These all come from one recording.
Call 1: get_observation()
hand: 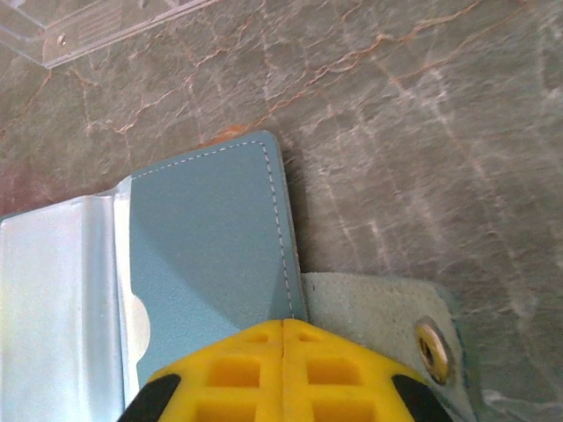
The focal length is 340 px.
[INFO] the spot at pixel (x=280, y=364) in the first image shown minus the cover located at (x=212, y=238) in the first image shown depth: -3.7 centimeters.
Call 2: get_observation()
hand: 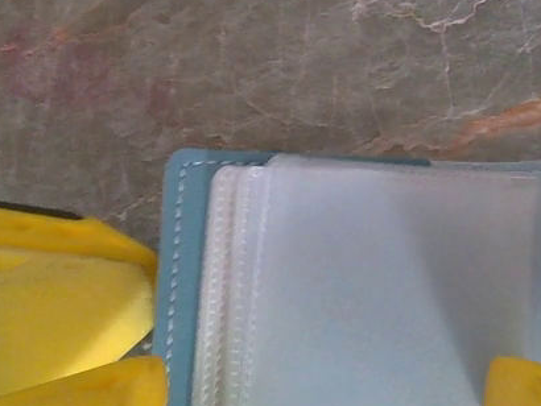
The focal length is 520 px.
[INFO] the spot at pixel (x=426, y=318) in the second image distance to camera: 9.8 centimeters.
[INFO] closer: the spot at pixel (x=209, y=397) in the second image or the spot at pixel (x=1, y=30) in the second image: The spot at pixel (x=209, y=397) in the second image.
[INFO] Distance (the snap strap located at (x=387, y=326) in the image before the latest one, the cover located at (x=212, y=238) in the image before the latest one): 5.5 centimeters.
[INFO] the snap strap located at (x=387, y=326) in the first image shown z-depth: 8.3 centimeters.
